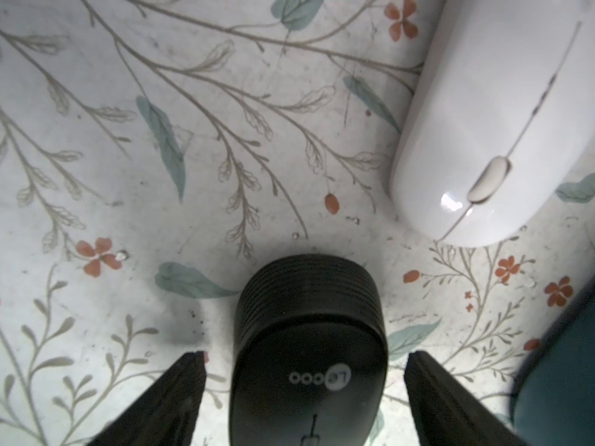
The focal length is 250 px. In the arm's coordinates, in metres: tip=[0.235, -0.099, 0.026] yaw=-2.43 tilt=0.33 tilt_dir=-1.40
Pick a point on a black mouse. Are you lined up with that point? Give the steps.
Black mouse: pixel (308, 370)
Going straight down, the gripper lands at: (302, 364)
Gap right in the picture ~ 0.000 m
Gap up in the picture ~ 0.009 m, after correcting for the viewing angle (in raw pixels, the point is below the landing spot)
Picture right, in the arm's axes = (cos(yaw), sin(yaw)) = (cos(-2.43), sin(-2.43)) = (-0.757, -0.653)
Picture up, in the arm's axes = (-sin(yaw), cos(yaw)) = (0.653, -0.757)
Move = gap right * picture right + gap up * picture up = 0.000 * (-0.757, -0.653) + 0.009 * (0.653, -0.757) = (0.006, -0.007) m
Target = tip + move = (0.235, -0.099) + (0.006, -0.007) = (0.241, -0.106) m
Distance to move = sqrt(0.006**2 + (-0.007)**2) = 0.009 m
Lined up (within 0.02 m)? 0.009 < 0.02, so yes
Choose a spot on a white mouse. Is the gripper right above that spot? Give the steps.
White mouse: pixel (501, 127)
Going straight down, the gripper lands at: (302, 364)
Gap right in the picture ~ 0.061 m
Gap up in the picture ~ 0.080 m
Picture right, in the arm's axes = (cos(yaw), sin(yaw)) = (cos(-2.43), sin(-2.43)) = (-0.757, -0.653)
Picture up, in the arm's axes = (-sin(yaw), cos(yaw)) = (0.653, -0.757)
Move = gap right * picture right + gap up * picture up = 0.061 * (-0.757, -0.653) + 0.080 * (0.653, -0.757) = (0.006, -0.100) m
Target = tip + move = (0.235, -0.099) + (0.006, -0.100) = (0.241, -0.199) m
Distance to move = sqrt(0.006**2 + (-0.100)**2) = 0.100 m
Lined up (within 0.02 m)? 0.100 >= 0.02, so no
